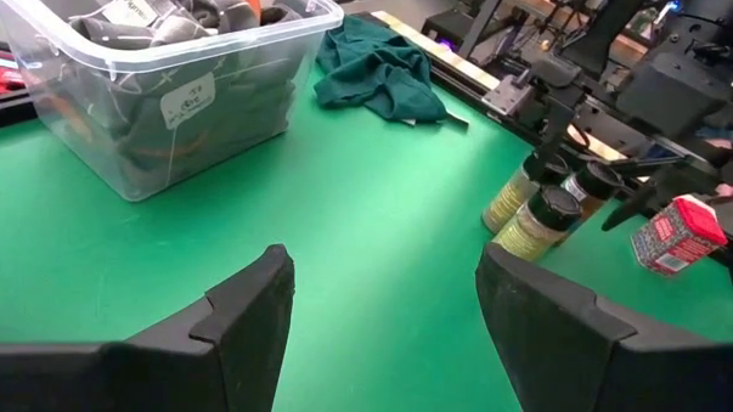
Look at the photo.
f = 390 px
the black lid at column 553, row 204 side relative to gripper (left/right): right
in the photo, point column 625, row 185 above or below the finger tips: above
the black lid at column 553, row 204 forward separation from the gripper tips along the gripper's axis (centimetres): 23
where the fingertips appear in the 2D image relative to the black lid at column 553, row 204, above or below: below
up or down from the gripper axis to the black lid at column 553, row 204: down
